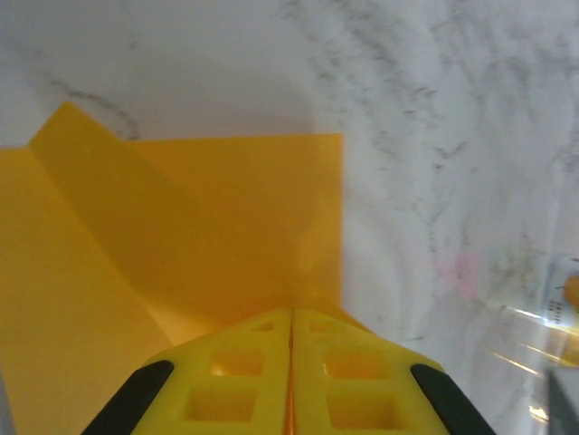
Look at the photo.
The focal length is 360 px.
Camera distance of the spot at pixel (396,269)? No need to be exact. Its depth is about 16 centimeters.
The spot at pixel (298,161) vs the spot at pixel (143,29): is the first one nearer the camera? no
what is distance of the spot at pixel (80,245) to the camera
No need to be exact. Around 7 centimeters.
